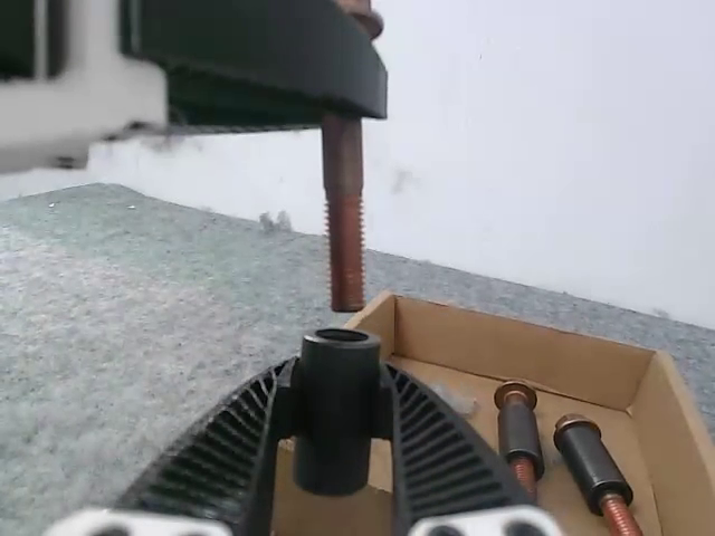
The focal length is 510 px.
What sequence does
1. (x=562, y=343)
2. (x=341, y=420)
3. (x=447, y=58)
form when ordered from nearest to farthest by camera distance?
(x=341, y=420) < (x=562, y=343) < (x=447, y=58)

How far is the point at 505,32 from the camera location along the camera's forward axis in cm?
39.7

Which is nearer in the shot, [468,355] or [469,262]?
[468,355]

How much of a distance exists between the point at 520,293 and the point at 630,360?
15.7cm

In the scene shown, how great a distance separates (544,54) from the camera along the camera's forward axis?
38.7 centimetres

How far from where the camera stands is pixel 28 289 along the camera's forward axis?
0.411 meters

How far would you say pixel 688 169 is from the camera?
0.361 m

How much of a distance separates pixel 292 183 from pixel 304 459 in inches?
17.29

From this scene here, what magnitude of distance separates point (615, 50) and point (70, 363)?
0.425m

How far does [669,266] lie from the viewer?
388 mm

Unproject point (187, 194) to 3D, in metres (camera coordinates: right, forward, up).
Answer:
(-0.204, 0.621, 0.086)

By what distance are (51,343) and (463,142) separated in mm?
350

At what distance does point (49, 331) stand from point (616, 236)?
1.397 ft

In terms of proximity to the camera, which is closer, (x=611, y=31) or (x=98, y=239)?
(x=611, y=31)

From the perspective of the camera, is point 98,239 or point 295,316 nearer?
point 295,316

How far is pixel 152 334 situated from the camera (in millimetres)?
347

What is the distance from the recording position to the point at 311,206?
1.749 feet

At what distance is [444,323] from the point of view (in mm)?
327

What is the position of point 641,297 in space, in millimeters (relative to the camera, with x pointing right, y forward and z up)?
(231, 406, -26)

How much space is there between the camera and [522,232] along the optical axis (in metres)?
0.438

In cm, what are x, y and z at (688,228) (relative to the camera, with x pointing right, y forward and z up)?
(24.7, 37.3, 2.7)

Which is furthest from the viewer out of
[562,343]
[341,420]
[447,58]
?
[447,58]

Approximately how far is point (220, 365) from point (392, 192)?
25.1cm
